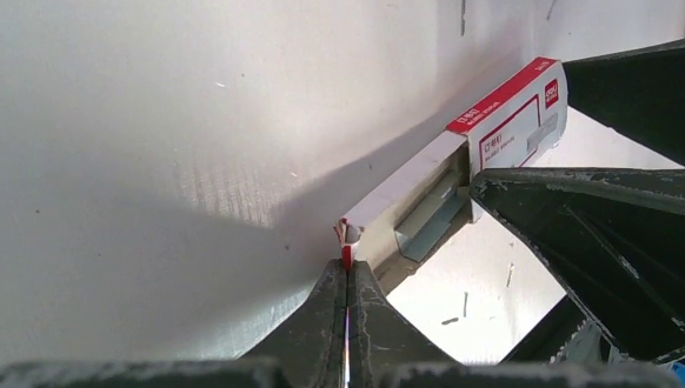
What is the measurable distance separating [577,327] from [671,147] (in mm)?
183

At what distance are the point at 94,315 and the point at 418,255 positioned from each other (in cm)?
10.1

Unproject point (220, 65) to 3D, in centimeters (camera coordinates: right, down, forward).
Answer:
(-2.7, -2.8, 11.4)

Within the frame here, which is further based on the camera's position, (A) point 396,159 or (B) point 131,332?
(A) point 396,159

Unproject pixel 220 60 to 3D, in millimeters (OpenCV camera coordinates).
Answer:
(-27, -29, 113)

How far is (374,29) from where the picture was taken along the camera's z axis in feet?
0.479

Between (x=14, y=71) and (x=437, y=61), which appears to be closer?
(x=14, y=71)

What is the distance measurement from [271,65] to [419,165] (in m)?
0.063

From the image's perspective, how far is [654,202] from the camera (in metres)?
0.130

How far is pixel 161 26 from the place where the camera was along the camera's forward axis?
0.337 feet

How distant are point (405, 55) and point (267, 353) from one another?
0.354 ft

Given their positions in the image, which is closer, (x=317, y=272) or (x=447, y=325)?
(x=317, y=272)

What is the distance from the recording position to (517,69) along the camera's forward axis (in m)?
0.211

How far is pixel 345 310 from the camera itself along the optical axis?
10.5 centimetres

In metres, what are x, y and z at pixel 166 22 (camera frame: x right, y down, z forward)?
(-0.035, -0.034, 0.103)

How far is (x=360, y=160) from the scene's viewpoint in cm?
15.3

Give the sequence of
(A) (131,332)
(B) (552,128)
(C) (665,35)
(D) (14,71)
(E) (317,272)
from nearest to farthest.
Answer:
(D) (14,71)
(A) (131,332)
(E) (317,272)
(B) (552,128)
(C) (665,35)

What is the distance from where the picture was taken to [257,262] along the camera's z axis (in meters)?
0.133

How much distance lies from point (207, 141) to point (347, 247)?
4.9 cm

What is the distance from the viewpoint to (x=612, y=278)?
15.5 centimetres

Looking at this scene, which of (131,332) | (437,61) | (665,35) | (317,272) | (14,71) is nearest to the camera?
(14,71)

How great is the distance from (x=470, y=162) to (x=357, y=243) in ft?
0.180

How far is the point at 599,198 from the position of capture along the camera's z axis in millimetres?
145
